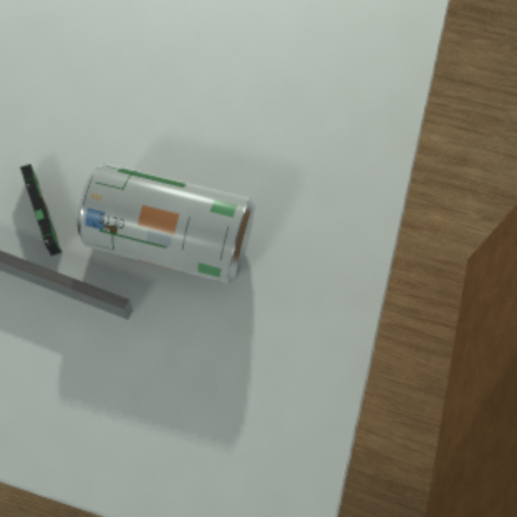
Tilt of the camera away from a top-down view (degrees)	26
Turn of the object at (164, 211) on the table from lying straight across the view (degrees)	14
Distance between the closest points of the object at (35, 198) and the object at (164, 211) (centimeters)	2
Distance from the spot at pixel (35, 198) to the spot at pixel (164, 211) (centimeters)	12
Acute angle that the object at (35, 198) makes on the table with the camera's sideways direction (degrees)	67
